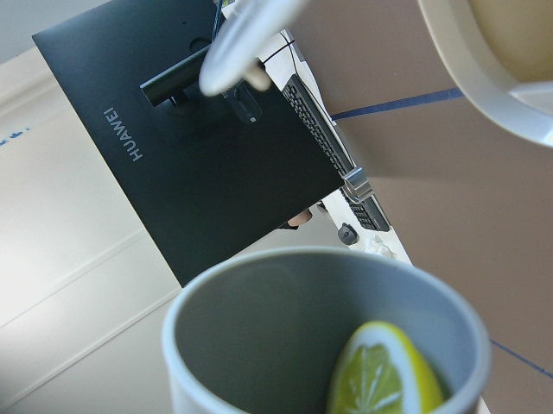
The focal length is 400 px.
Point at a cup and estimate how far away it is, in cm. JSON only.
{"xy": [259, 346], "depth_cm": 14.1}
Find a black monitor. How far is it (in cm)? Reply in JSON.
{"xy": [199, 164], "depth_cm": 65.8}
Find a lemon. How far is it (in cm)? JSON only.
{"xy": [380, 376], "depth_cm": 13.5}
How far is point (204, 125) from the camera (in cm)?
67.6
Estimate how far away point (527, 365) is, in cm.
55.3
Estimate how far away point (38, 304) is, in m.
2.335
